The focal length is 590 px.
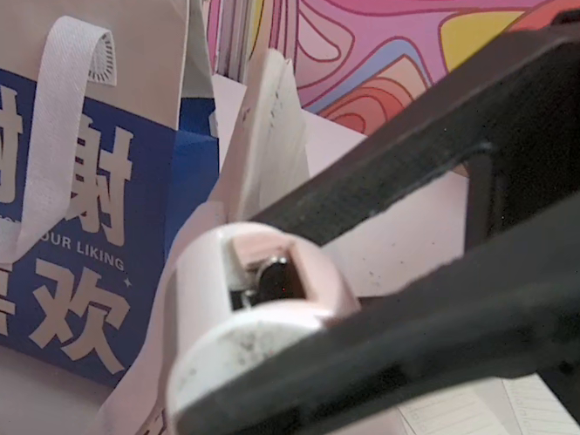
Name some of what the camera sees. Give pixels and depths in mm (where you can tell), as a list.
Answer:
- upright bag (18, 258): 330 mm
- thin lined receipt (470, 426)

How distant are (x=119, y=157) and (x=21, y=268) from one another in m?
0.109

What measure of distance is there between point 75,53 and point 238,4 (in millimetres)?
622

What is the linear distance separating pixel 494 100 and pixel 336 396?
0.192 ft

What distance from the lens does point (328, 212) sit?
10.7cm

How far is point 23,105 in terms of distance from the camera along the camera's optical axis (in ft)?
1.073

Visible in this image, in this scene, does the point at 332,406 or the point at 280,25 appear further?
the point at 280,25

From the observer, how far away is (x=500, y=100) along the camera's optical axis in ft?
0.356

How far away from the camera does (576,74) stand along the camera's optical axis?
4.35 inches

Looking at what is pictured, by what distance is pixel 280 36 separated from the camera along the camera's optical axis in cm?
86.9

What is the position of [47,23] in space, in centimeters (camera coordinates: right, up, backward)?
(-12.2, 9.0, -29.5)

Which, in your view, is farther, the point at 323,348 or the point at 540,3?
the point at 540,3

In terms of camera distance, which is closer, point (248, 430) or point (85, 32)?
point (248, 430)

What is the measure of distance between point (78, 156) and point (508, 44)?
0.258 meters

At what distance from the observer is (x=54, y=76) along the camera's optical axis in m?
0.286

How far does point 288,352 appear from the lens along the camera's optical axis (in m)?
0.080

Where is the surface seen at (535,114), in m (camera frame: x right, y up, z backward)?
(0.045, 0.017, -0.112)

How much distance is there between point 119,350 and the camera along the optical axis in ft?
1.196
